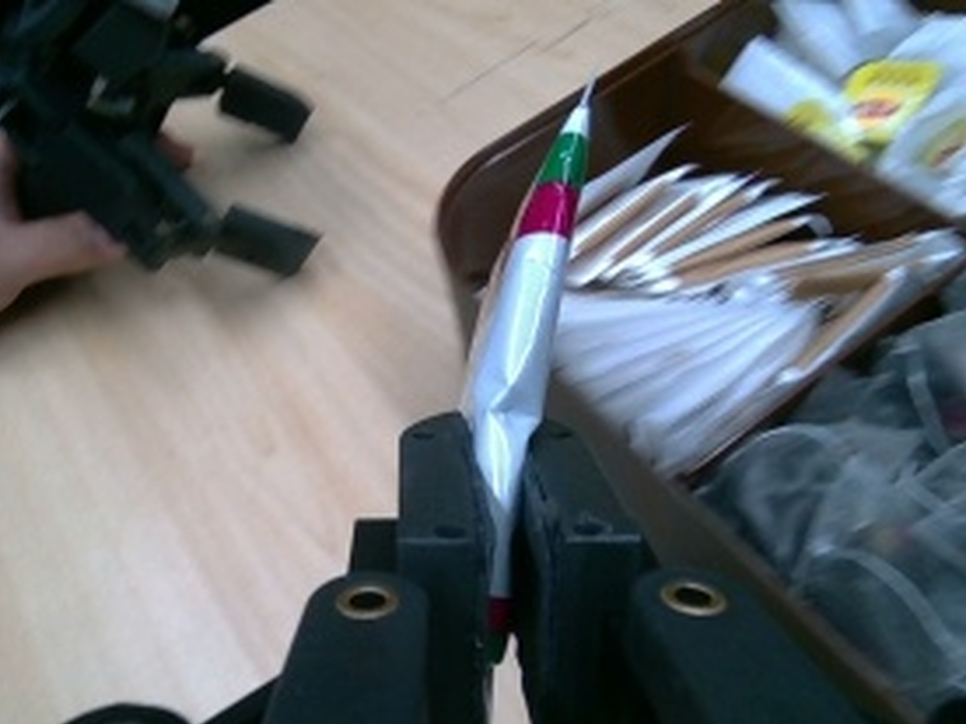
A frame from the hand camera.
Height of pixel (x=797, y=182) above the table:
1.5 in
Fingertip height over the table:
5.4 in
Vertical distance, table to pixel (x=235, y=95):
1.3 in
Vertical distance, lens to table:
9.4 in
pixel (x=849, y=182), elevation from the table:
1.8 in
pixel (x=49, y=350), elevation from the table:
0.0 in
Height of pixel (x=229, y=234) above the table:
1.4 in
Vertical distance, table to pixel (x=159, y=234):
1.9 in
